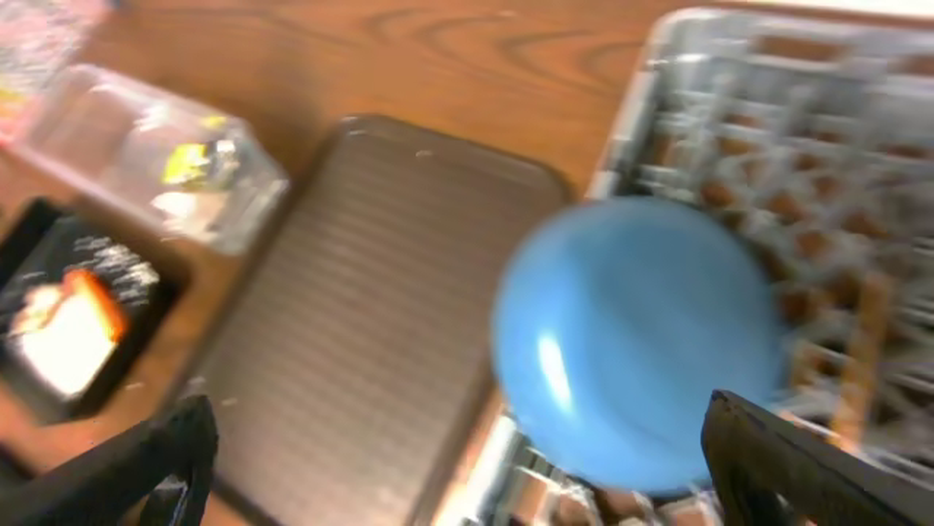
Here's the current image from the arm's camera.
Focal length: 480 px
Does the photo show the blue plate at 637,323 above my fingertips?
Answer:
Yes
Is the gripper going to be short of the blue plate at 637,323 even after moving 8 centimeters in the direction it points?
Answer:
Yes
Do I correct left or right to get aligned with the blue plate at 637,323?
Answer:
Right
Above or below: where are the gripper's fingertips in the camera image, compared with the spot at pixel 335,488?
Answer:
Above
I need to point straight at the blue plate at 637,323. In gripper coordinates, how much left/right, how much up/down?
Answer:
10.1 centimeters right, then 7.7 centimeters down
